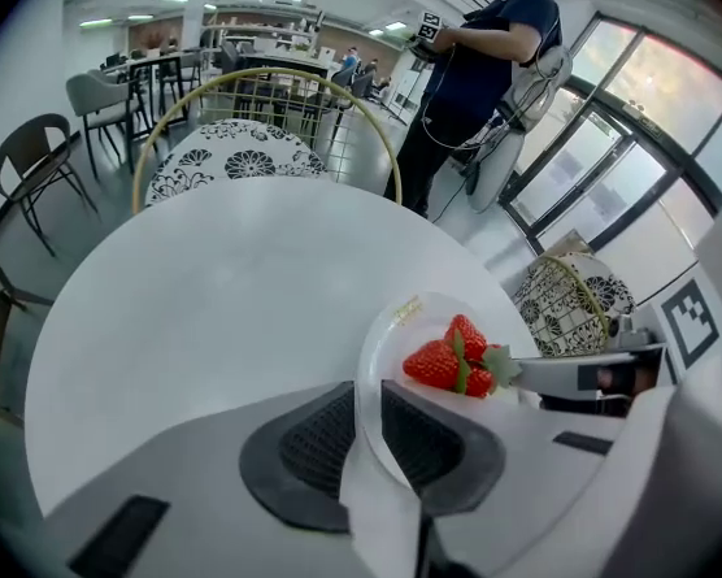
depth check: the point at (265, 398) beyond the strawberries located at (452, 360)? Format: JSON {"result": false}
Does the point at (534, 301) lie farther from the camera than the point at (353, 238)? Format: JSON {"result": true}
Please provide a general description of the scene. The photo shows an indoor space with a white table in the foreground, on which a white plate holds red strawberries with green leaves. Dark gripper fingers extend over the near side of the table, and a person in dark clothing stands beyond it. Chairs, further tables and other people appear in the background, with large windows and glass doors to the right.
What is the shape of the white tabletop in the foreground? Round
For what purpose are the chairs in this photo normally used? Sitting on
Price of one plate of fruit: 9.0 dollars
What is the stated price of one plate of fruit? The stated price of one plate of fruit is 9.0 dollars.
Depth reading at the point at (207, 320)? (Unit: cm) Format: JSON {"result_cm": 10.5}
